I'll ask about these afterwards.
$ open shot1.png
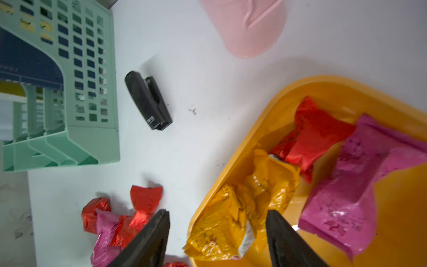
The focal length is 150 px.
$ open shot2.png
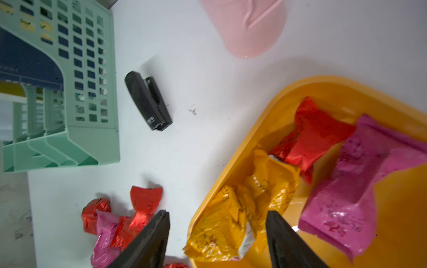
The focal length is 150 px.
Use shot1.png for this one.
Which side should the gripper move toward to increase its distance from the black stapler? right
